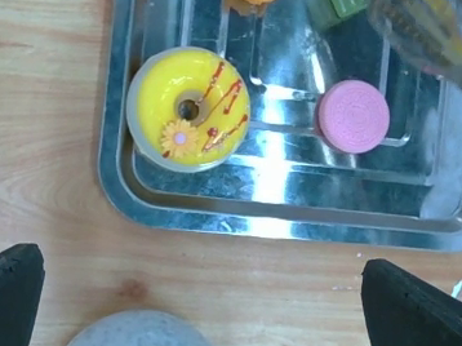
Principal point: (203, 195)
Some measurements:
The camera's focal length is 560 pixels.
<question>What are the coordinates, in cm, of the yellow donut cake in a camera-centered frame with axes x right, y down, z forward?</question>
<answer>(-0.8, -4.7, 30.4)</answer>
